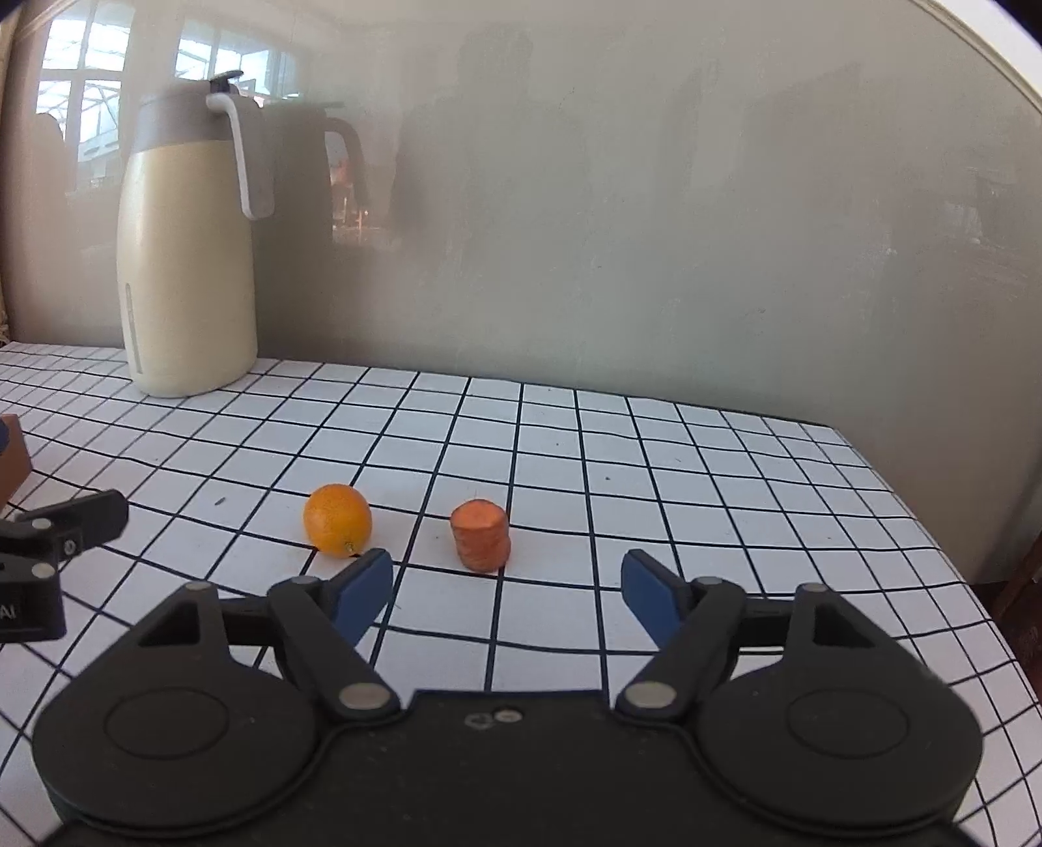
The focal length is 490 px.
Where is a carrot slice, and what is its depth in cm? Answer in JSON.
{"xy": [479, 522], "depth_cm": 22.4}
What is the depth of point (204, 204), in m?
0.291
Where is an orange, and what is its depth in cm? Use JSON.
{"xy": [338, 518], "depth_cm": 21.2}
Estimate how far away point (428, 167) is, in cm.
37.7
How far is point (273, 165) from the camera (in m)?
0.376
